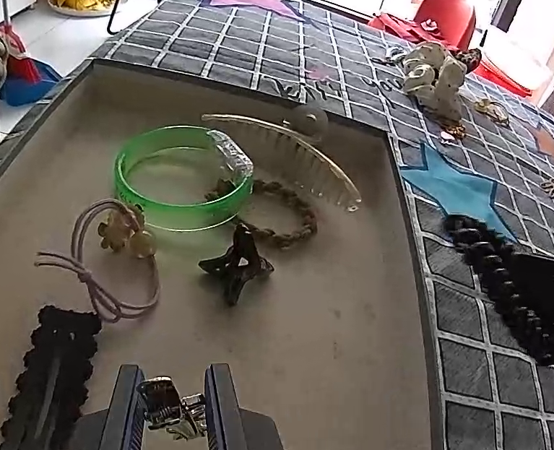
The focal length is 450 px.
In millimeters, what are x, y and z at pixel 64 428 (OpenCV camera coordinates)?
(-74, 74, 135)

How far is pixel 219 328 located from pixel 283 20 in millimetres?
470

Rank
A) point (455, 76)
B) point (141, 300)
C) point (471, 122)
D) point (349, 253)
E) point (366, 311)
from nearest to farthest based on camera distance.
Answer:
point (141, 300) → point (366, 311) → point (349, 253) → point (455, 76) → point (471, 122)

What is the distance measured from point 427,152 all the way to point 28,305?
34.0cm

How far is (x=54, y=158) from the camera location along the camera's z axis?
22.9 centimetres

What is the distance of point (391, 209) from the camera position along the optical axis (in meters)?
0.267

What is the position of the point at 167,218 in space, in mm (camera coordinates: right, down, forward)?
(-54, -3, 216)

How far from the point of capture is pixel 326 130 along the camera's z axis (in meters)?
0.290

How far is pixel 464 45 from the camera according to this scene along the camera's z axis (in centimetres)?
172.0

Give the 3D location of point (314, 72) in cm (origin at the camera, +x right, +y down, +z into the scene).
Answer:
(4.2, -15.1, 43.0)

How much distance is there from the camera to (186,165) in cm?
26.3

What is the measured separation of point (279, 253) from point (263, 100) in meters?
0.113

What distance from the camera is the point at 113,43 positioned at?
0.371 meters

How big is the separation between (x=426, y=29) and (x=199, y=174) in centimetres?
193.3

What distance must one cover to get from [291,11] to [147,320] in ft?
1.737

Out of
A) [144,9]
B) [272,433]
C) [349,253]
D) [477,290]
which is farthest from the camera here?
[144,9]

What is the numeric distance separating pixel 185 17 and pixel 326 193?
0.315 m

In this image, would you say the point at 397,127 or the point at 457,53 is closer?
the point at 397,127

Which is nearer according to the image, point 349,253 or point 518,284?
point 518,284

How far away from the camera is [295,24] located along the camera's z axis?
541mm

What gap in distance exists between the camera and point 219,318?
0.642 ft

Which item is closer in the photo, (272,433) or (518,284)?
(272,433)

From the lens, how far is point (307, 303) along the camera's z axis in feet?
0.716
